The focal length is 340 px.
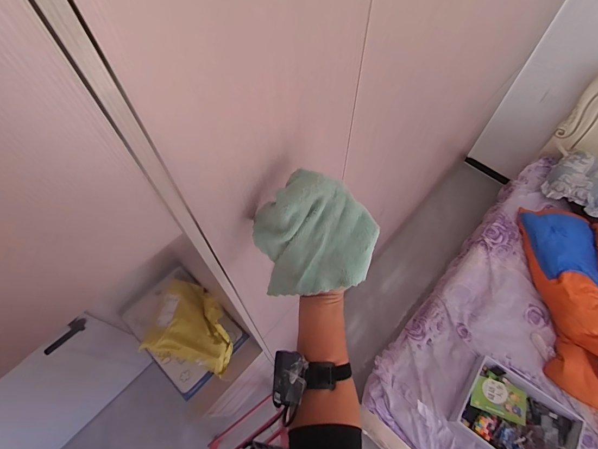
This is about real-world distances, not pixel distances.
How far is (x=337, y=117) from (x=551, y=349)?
73.91 inches

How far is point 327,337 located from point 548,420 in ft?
5.674

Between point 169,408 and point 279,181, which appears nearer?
point 279,181

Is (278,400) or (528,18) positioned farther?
(528,18)

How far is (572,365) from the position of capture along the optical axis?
5.645ft

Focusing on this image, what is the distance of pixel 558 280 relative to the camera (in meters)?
1.775

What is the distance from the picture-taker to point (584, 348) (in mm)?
1760

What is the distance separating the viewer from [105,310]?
136.7 cm

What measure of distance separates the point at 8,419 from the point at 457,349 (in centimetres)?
220.3

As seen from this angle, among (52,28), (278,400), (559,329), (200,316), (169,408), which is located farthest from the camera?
(169,408)

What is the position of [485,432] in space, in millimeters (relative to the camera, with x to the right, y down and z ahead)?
(870, 971, 1612)

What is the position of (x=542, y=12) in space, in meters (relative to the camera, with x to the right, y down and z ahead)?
(1.257, -1.095, 1.747)

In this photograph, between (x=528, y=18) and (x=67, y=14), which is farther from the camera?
(x=528, y=18)

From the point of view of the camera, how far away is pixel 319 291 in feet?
1.774

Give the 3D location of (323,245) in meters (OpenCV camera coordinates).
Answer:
(0.040, 0.033, 0.542)

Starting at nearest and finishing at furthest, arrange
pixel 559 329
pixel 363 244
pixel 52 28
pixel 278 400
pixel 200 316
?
1. pixel 52 28
2. pixel 278 400
3. pixel 363 244
4. pixel 200 316
5. pixel 559 329

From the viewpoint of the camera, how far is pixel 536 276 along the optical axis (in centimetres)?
188.4

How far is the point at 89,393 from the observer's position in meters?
1.946

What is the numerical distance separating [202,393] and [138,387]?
41.1 cm

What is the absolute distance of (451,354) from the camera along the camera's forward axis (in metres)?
1.746

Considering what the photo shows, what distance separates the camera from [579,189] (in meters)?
2.039

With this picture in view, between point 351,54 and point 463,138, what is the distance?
1976 millimetres

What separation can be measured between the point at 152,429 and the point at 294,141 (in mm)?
2196
